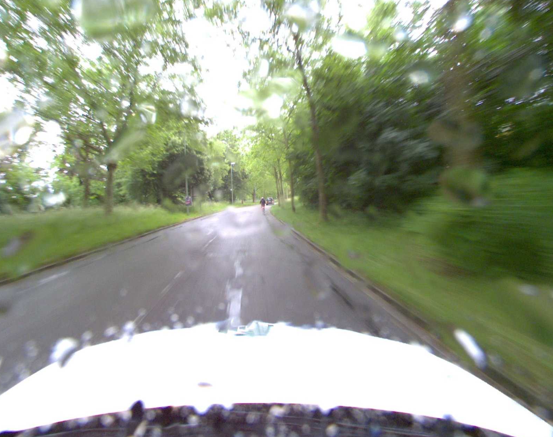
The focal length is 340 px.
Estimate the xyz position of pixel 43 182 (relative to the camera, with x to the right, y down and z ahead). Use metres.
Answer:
(-25.99, -3.94, 34.90)

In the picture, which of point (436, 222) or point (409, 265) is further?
point (409, 265)

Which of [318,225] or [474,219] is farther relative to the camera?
[318,225]

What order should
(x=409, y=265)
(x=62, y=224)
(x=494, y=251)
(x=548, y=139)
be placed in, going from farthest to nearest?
(x=62, y=224) → (x=548, y=139) → (x=409, y=265) → (x=494, y=251)

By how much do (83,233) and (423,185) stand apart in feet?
46.8

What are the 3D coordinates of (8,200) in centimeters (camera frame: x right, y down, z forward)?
(-2515, -159, 2912)

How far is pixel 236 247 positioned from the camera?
11.0 meters

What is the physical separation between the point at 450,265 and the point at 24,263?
9.01 metres

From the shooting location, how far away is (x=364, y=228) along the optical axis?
12800mm

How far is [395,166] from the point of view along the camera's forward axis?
13713mm

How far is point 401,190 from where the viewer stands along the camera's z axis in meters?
12.6

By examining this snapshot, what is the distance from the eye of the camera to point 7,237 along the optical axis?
10946mm

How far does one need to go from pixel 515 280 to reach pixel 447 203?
1.37 m

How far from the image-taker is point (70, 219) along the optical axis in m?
14.9

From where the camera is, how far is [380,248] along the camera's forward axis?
8.54 meters

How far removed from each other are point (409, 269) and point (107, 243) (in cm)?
1000

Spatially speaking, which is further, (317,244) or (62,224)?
(62,224)

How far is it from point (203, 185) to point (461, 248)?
36513 mm

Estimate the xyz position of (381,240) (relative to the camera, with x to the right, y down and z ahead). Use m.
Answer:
(2.80, 0.58, 9.61)

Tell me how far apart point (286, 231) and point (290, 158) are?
421 inches

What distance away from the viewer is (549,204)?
7.12 meters

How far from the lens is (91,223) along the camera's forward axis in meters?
16.9

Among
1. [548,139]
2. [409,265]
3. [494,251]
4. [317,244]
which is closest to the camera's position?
[494,251]
